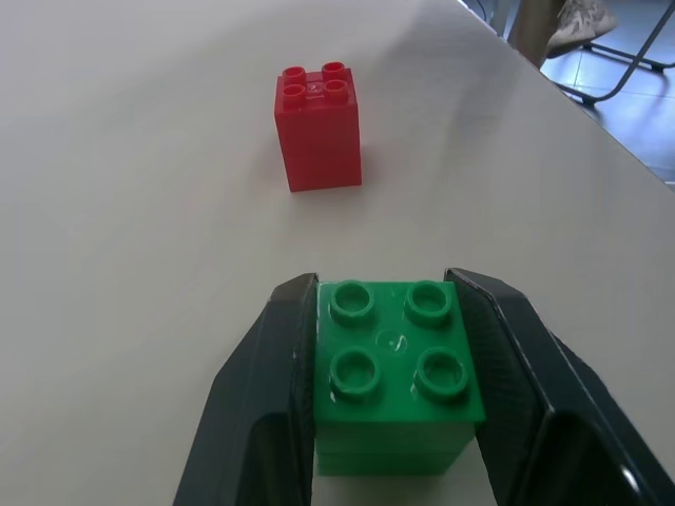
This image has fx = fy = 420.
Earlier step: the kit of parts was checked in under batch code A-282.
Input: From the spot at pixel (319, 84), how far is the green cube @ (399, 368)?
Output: 126 millimetres
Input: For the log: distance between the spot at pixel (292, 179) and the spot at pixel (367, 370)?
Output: 113 millimetres
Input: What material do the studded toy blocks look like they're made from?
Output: They look like they're made of plastic.
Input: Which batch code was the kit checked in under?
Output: The kit was checked in under batch code A-282.
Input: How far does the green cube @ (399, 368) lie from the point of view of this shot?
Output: 78 millimetres
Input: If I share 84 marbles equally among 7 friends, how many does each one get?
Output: Each friend gets 12 marbles.
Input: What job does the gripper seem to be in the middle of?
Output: It seems to be picking up or moving a green block, perhaps to stack it on the red one.
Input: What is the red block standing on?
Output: The red block is standing on a pale, smooth tabletop.
